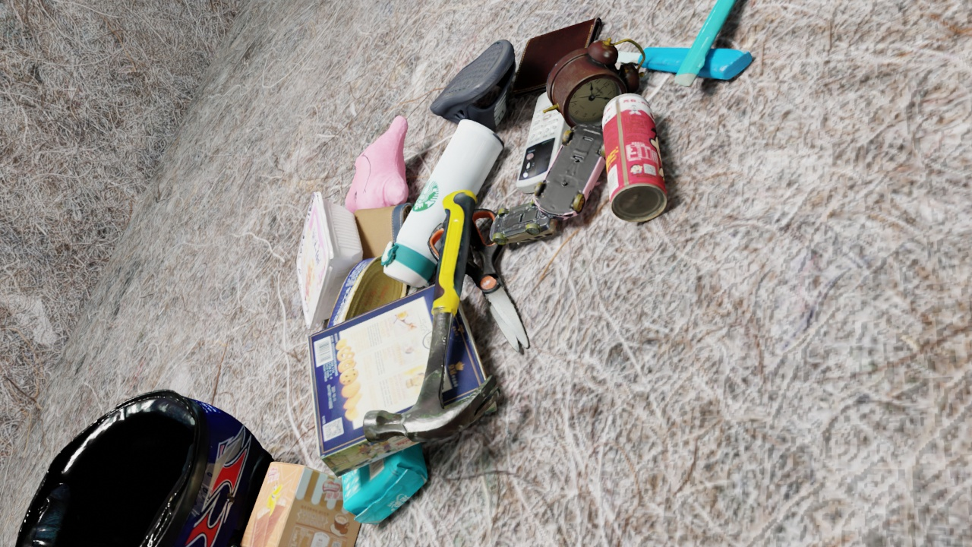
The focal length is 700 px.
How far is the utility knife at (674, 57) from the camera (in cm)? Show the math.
Opposite edges: (618, 57), (748, 65)
Physical size across the line of sight ~ 14.0 cm
Size in pixels = sqrt((748 - 618)**2 + (65 - 57)**2) = 130 px
Depth = focal length * physical size / size in pixels = 700 * 14.0 / 130 = 75.4 cm
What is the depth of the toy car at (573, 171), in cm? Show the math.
Opposite edges: (598, 123), (549, 217)
Physical size across the line of sight ~ 11.5 cm
Size in pixels = sqrt((598 - 549)**2 + (217 - 123)**2) = 106 px
Depth = focal length * physical size / size in pixels = 700 * 11.5 / 106 = 75.9 cm
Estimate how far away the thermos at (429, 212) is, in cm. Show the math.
Opposite edges: (487, 128), (399, 281)
Physical size across the line of sight ~ 22.9 cm
Size in pixels = sqrt((487 - 399)**2 + (281 - 128)**2) = 177 px
Depth = focal length * physical size / size in pixels = 700 * 22.9 / 177 = 90.6 cm
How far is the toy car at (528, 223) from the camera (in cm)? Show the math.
Opposite edges: (489, 234), (558, 220)
Physical size across the line of sight ~ 7.9 cm
Size in pixels = sqrt((558 - 489)**2 + (234 - 220)**2) = 70 px
Depth = focal length * physical size / size in pixels = 700 * 7.9 / 70 = 79.0 cm
